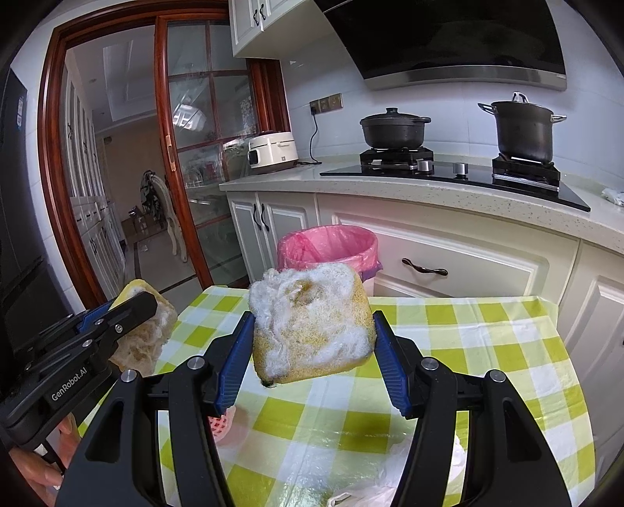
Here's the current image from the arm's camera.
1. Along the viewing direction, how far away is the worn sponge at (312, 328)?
10.6 centimetres
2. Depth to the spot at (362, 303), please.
11.5 centimetres
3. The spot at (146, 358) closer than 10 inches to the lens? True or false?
true
